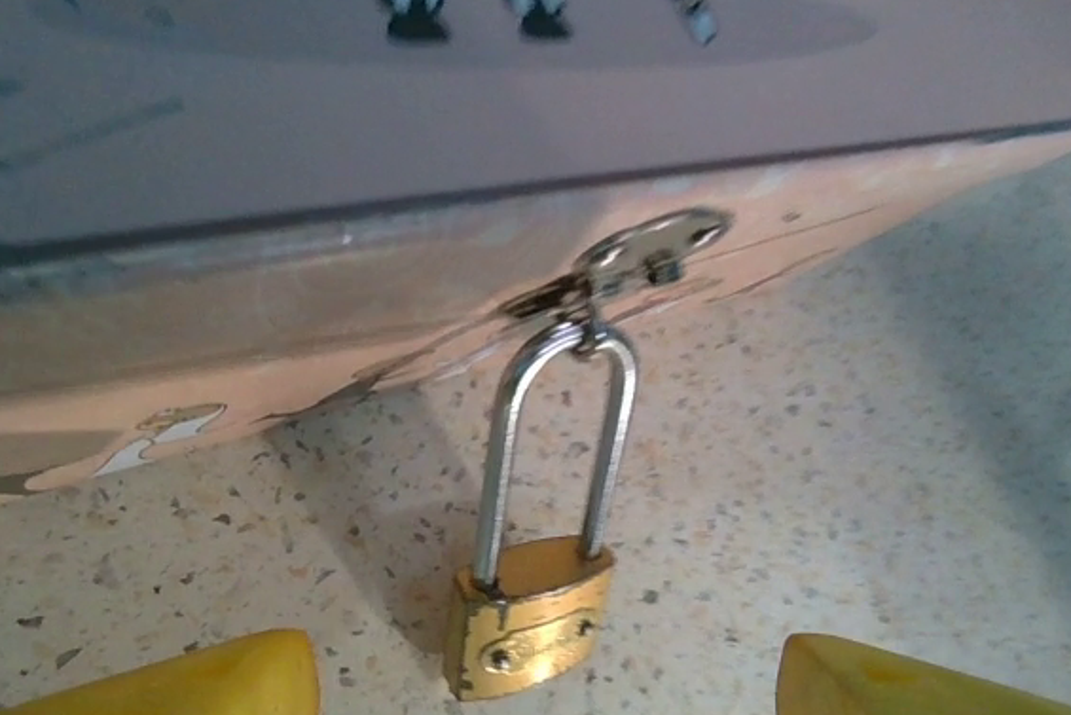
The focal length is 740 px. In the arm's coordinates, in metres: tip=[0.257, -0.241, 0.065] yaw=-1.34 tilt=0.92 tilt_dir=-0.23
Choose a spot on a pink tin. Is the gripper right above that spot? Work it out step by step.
Pink tin: pixel (308, 137)
Where the gripper would land: (405, 666)
Offset right in the image ≈ -0.042 m
Offset up in the image ≈ 0.042 m
Image right, in the arm's axes = (cos(yaw), sin(yaw)) = (cos(-1.34), sin(-1.34)) = (0.229, -0.973)
Image up, in the arm's axes = (-sin(yaw), cos(yaw)) = (0.973, 0.229)
Move = offset right * image right + offset up * image up = -0.042 * (0.229, -0.973) + 0.042 * (0.973, 0.229) = (0.031, 0.050) m
Target = tip + move = (0.257, -0.241) + (0.031, 0.050) = (0.288, -0.191) m
Length of the move = sqrt(0.031^2 + 0.050^2) = 0.059 m
Lined up (within 0.02 m)? 0.059 >= 0.02, so no
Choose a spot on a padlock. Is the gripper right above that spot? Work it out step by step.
Padlock: pixel (533, 623)
Where the gripper would land: (405, 666)
Offset right in the image ≈ 0.015 m
Offset up in the image ≈ 0.007 m
Image right, in the arm's axes = (cos(yaw), sin(yaw)) = (cos(-1.34), sin(-1.34)) = (0.229, -0.973)
Image up, in the arm's axes = (-sin(yaw), cos(yaw)) = (0.973, 0.229)
Move = offset right * image right + offset up * image up = 0.015 * (0.229, -0.973) + 0.007 * (0.973, 0.229) = (0.010, -0.013) m
Target = tip + move = (0.257, -0.241) + (0.010, -0.013) = (0.267, -0.254) m
Length of the move = sqrt(0.010^2 + (-0.013)^2) = 0.016 m
Lined up (within 0.02 m)? 0.016 < 0.02, so yes
